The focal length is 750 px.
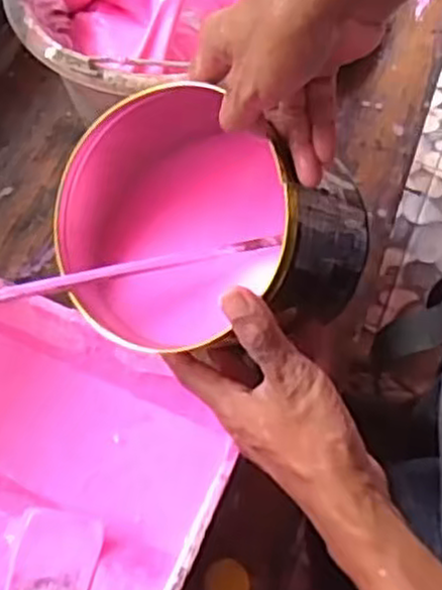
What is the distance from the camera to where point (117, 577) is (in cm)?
46.2

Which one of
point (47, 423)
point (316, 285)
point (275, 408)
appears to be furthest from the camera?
point (47, 423)

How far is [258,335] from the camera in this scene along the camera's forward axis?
38.1 centimetres

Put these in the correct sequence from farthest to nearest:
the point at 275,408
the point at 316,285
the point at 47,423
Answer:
the point at 47,423
the point at 316,285
the point at 275,408

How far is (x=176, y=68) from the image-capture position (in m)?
0.507

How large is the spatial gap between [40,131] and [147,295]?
0.290 meters

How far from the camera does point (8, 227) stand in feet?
2.069

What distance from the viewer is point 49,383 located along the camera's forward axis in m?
0.543

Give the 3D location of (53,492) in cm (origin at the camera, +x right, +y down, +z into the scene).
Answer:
(-10.7, 12.3, 50.7)

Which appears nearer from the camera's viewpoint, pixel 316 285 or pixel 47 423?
pixel 316 285

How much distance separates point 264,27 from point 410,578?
0.247 meters

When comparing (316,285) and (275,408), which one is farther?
(316,285)

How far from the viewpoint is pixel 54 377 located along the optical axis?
0.544 metres

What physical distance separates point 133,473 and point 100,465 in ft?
0.075

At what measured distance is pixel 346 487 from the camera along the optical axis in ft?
1.230

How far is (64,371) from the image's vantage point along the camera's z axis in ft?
1.789

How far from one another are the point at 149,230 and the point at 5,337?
0.130 metres

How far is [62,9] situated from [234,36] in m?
0.267

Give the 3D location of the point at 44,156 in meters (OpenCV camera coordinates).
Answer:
(-0.160, -0.126, 0.667)

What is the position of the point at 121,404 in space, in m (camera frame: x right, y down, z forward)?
(-0.069, 0.073, 0.538)

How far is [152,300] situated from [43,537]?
150 millimetres

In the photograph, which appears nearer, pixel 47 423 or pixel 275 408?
pixel 275 408

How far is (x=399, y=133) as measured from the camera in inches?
27.44
